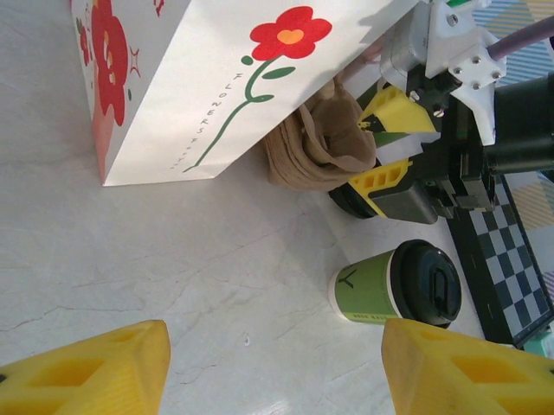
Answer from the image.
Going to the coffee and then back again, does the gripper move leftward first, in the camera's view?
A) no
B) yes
A
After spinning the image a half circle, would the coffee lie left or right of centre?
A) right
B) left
B
